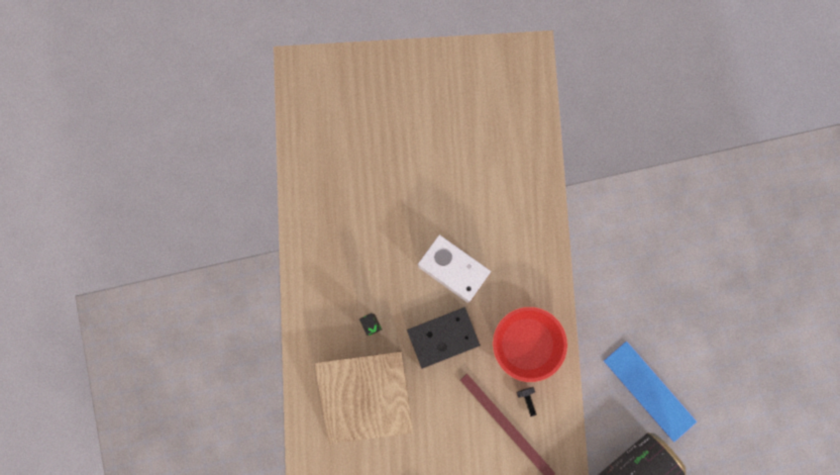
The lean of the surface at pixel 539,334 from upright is 90 degrees.
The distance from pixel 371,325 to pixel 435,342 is 7.6 cm.
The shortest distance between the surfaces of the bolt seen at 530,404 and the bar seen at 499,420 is 1.9 cm.
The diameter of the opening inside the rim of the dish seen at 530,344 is 6.9 cm.
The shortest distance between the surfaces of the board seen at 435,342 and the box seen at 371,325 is 2.6 cm.
